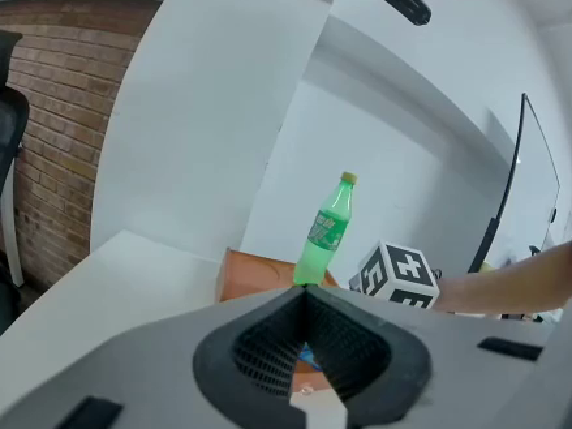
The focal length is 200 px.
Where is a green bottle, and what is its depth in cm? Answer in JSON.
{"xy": [332, 218], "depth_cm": 34.3}
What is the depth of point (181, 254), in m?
0.415
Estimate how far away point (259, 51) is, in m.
0.389
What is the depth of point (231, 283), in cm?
29.4
